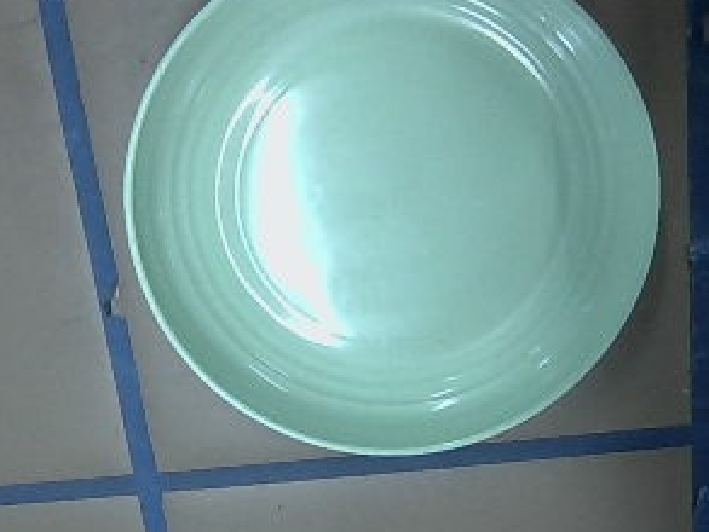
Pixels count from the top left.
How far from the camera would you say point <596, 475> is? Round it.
48cm
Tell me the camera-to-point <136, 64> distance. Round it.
43cm
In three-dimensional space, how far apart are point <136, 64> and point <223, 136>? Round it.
4cm
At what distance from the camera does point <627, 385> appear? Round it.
46cm
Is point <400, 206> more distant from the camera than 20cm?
Yes
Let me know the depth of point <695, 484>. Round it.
48cm
